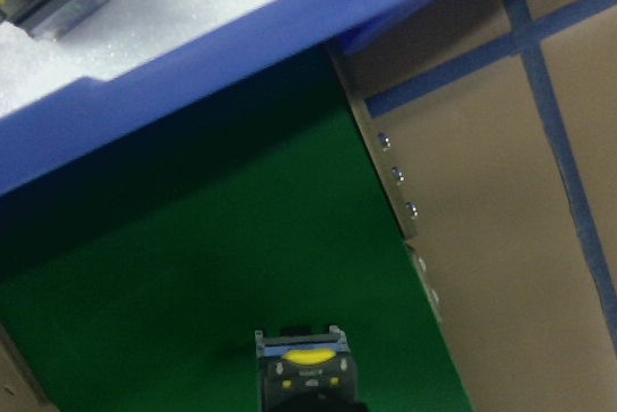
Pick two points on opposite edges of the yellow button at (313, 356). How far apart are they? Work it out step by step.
True size ≈ 1.5 cm
Endpoints: (284, 358), (334, 356)
Size in the image = √((334 − 284)² + (358 − 356)²) = 50 px
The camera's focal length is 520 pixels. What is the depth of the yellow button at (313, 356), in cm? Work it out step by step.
Distance from the camera = focal length × true size ÷ size in the image = 520 × 1.5 ÷ 50 = 15.6 cm
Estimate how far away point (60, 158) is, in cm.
11.7
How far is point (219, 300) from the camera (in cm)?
19.8
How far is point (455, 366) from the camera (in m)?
0.209
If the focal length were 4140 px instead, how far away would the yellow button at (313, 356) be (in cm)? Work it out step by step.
Distance from the camera = focal length × true size ÷ size in the image = 4140 × 1.5 ÷ 50 = 124.2 cm
